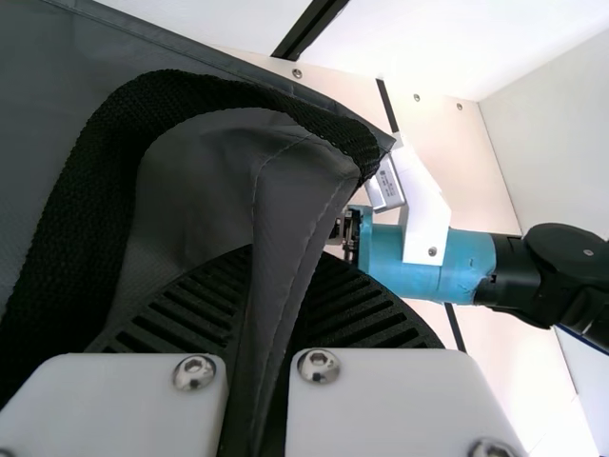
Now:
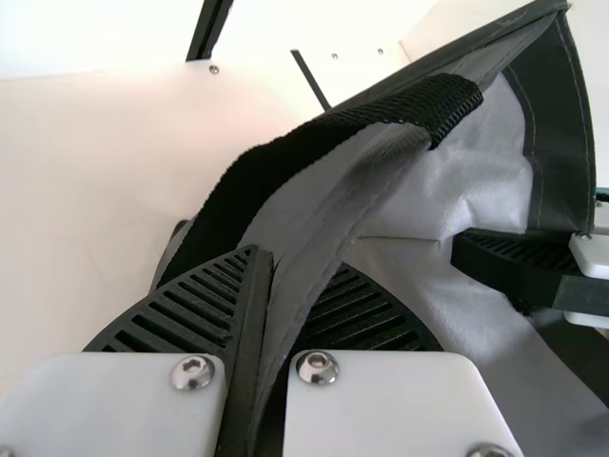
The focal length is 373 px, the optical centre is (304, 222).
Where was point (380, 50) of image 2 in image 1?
[459, 105]
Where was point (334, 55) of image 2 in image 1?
[416, 96]
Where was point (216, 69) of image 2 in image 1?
[299, 73]
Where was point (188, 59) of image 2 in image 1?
[274, 55]
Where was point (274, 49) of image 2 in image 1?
[362, 70]
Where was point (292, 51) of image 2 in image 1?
[377, 80]
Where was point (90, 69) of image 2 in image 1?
[169, 32]
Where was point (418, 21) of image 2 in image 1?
[503, 86]
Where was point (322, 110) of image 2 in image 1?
hidden
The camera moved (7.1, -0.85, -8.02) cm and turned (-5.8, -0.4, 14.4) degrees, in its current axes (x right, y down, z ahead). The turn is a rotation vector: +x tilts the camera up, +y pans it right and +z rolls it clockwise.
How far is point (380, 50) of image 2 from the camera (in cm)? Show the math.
Same point in image 1: (459, 105)
Lens distortion: small
With the camera's turn undone = (459, 105) rotated by (5.8, 0.4, -14.4) degrees = (428, 24)
Disparity in x = 428 - 380 = 48 px
Pixels from centre = 428 - 304 = 124 px
Depth = (focal length × move right - pixels from centre × move ahead) / disparity = (373 × 7.1 - 124 × (-8.02)) / 48 = (2648.3 - (-994.48)) / 48 = 3642.78 / 48 = 75.9 cm
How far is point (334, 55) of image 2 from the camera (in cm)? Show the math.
Same point in image 1: (416, 96)
Lens distortion: small
With the camera's turn undone = (416, 96) rotated by (5.8, 0.4, -14.4) degrees = (383, 27)
Disparity in x = 383 - 334 = 49 px
Pixels from centre = 383 - 304 = 79 px
Depth = (focal length × move right - pixels from centre × move ahead) / disparity = (373 × 7.1 - 79 × (-8.02)) / 49 = (2648.3 - (-633.58)) / 49 = 3281.88 / 49 = 67.0 cm
